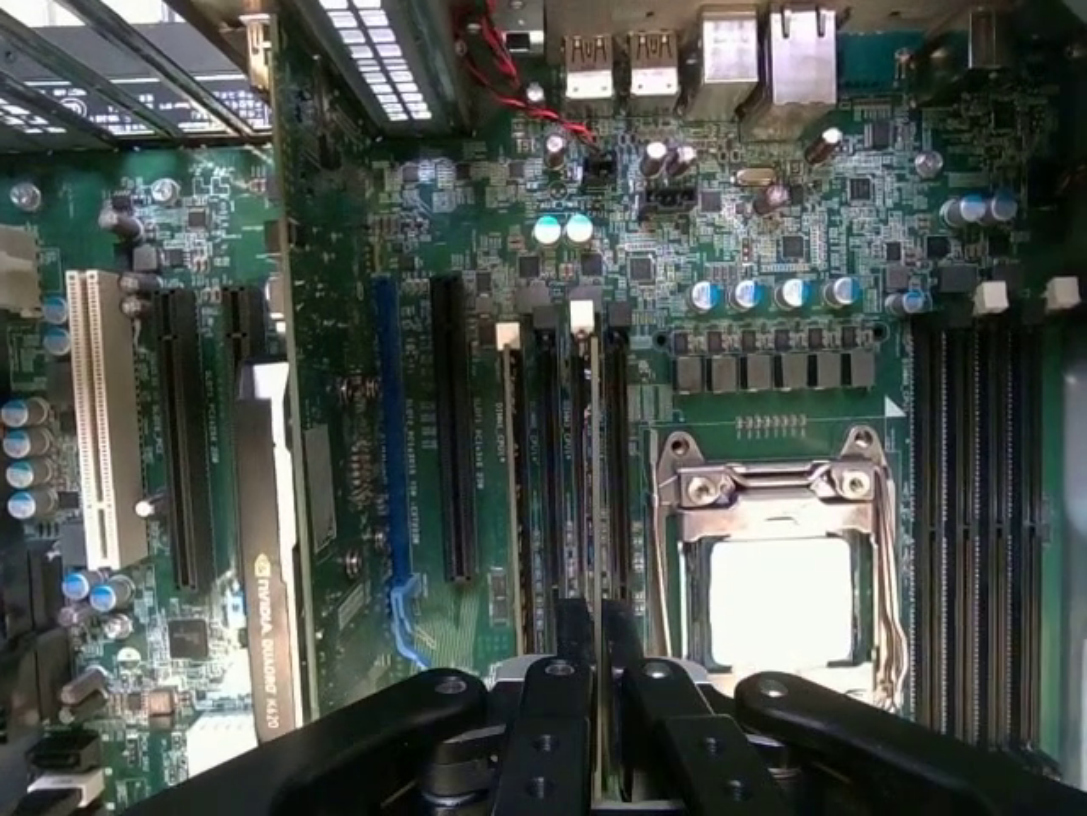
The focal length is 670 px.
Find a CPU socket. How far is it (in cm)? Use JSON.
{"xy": [780, 563], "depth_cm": 19.9}
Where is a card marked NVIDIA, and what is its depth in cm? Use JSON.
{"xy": [274, 544], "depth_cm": 13.5}
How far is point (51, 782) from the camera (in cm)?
20.3
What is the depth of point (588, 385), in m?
0.196
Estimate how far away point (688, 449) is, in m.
0.202
